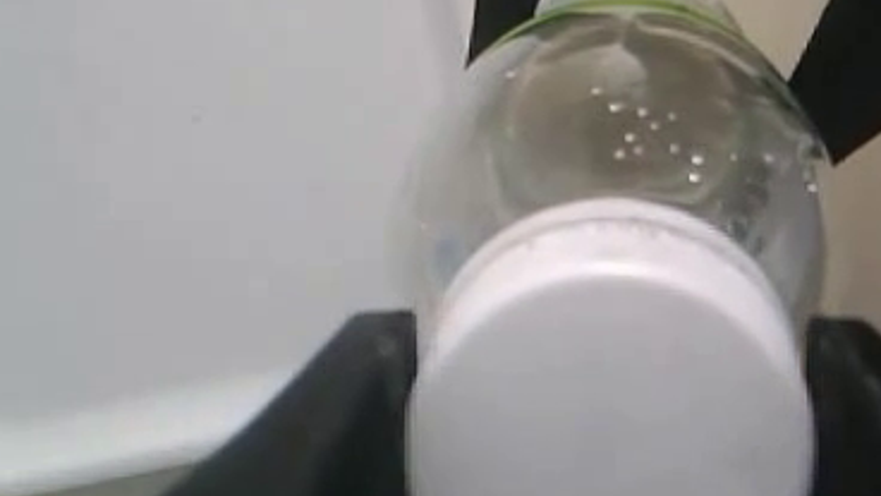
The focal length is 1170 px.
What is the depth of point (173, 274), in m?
0.35
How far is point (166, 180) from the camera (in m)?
0.35
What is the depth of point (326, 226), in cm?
34.9
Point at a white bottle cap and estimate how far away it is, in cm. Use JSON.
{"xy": [609, 449], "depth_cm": 9.4}
